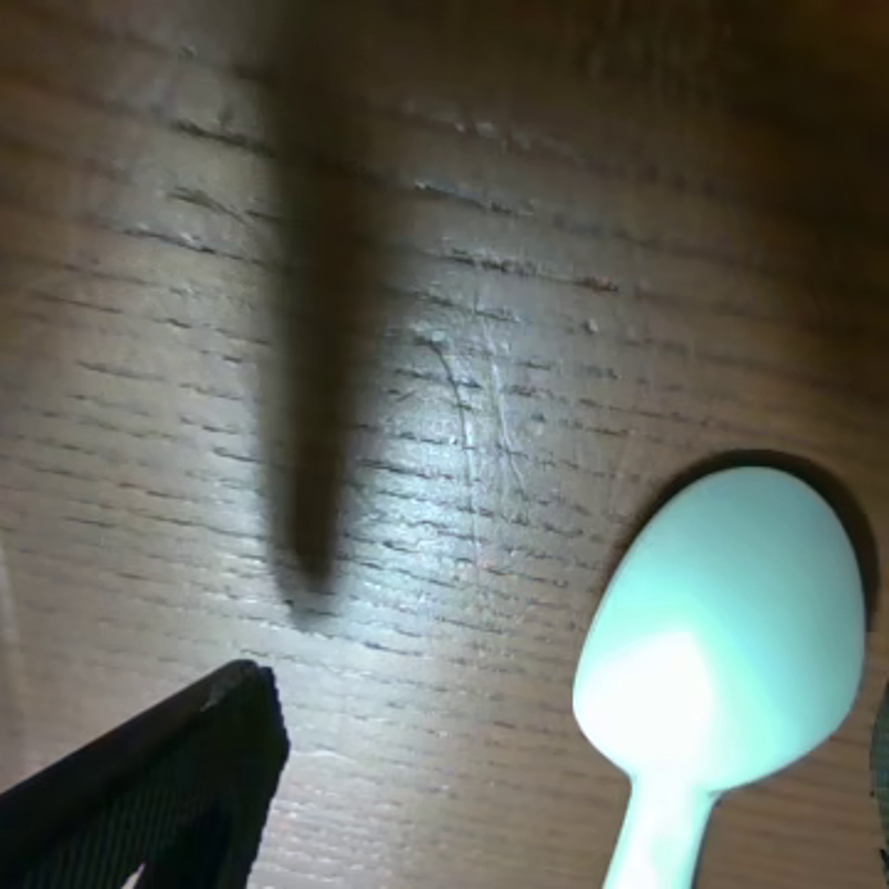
TCP vertical move in camera frame for the light blue spoon at (x=724, y=645): up
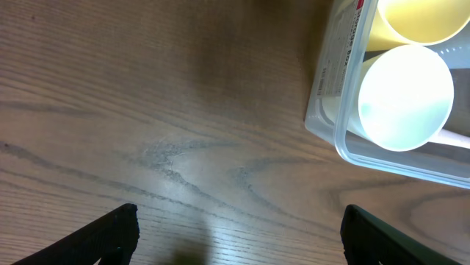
TCP vertical move in camera frame for the white cup at (x=404, y=99): up
